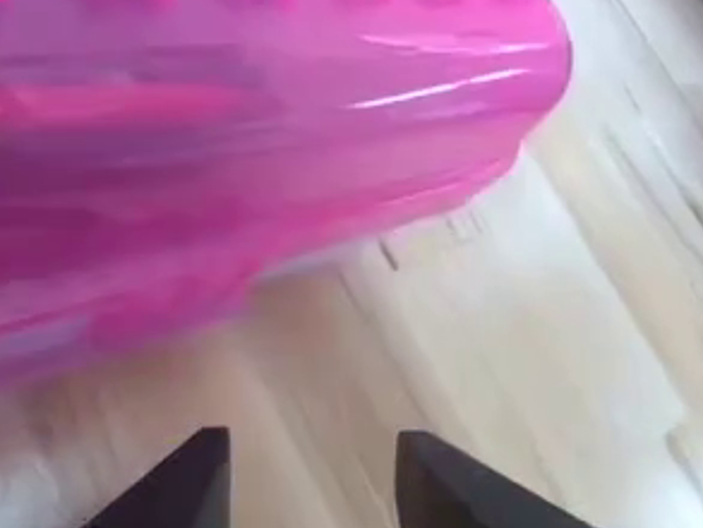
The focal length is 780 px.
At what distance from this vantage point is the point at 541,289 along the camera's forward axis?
211mm

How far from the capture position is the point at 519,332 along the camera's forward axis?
0.197 m

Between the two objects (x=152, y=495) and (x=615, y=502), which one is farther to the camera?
(x=615, y=502)

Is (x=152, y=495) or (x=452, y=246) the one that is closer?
(x=152, y=495)

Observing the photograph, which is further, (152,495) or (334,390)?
(334,390)

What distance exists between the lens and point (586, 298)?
0.730ft

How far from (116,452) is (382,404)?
0.059 m

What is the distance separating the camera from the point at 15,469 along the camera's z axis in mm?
106

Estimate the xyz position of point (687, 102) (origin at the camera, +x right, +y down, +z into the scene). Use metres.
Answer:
(0.132, -0.064, 0.337)

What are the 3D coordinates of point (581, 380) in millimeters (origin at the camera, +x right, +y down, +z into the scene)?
(57, 30, 204)

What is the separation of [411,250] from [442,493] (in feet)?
0.335

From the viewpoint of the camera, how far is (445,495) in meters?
0.086

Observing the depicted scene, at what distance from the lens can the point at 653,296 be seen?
0.247 m

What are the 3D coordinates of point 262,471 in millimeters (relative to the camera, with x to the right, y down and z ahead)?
(-16, 36, 133)

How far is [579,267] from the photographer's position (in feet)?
0.750

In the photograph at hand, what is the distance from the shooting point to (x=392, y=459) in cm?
15.2

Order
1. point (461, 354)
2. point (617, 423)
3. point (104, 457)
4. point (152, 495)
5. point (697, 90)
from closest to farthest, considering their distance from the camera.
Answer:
point (152, 495) < point (104, 457) < point (461, 354) < point (617, 423) < point (697, 90)

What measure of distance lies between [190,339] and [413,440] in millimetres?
51

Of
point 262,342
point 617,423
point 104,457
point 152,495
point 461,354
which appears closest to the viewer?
point 152,495

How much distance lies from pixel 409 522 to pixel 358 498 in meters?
0.047

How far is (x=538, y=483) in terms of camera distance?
0.578ft

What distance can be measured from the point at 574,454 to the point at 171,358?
0.105 metres

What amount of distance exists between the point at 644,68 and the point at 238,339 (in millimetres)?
243
